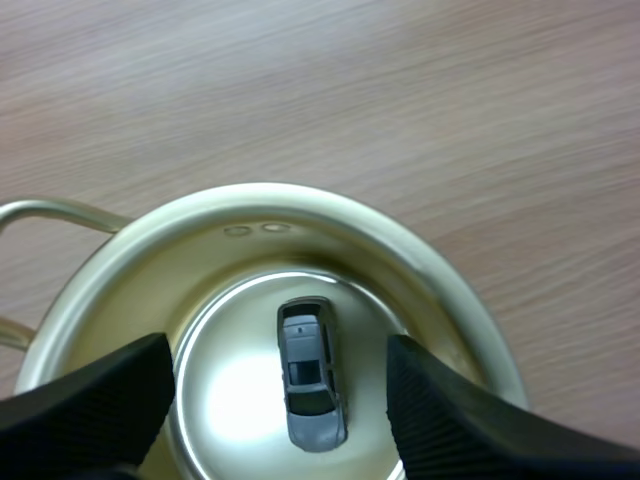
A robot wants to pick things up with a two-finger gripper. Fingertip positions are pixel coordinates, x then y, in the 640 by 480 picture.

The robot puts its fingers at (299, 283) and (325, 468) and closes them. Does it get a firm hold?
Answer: No

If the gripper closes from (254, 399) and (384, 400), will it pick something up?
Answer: Yes

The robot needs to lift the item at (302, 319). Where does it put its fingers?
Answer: [[266, 374], [366, 366]]

